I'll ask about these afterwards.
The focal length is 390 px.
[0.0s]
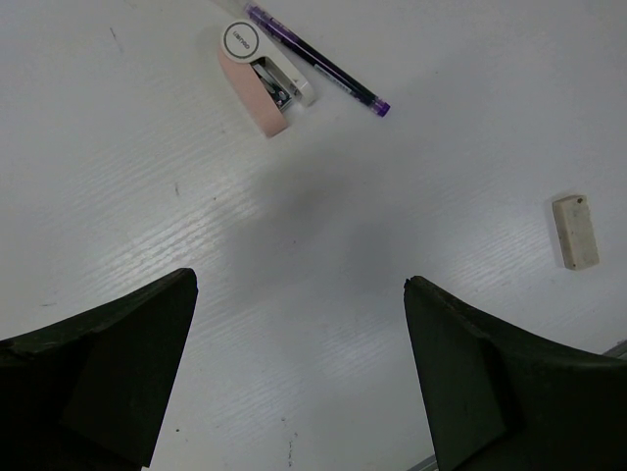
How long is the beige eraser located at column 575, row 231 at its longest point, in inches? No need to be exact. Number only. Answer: 2
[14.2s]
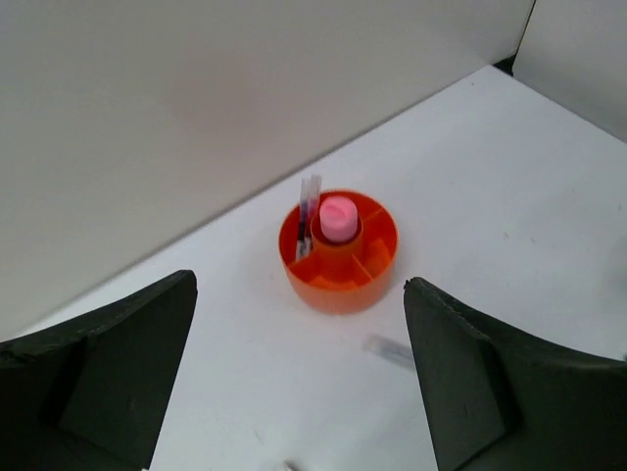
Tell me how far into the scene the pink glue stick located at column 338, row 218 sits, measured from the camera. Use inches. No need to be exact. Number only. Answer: 17
